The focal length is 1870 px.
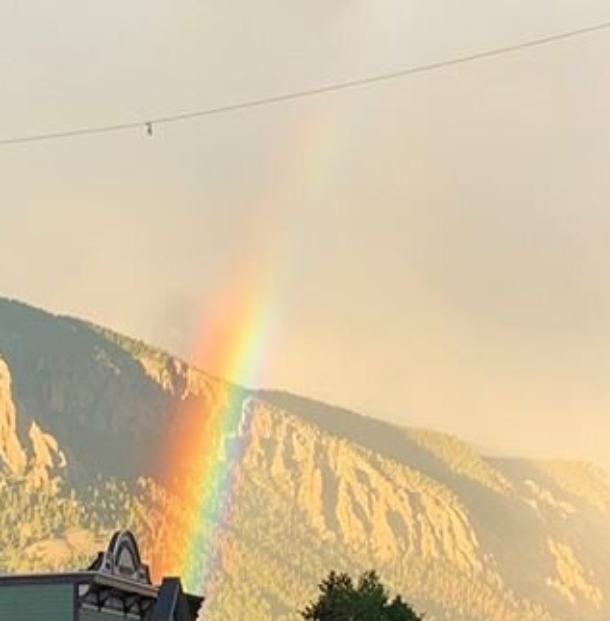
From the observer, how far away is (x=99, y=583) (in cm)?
6700

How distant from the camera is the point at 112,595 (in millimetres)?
69504

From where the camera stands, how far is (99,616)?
2688 inches

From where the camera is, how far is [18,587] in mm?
67045
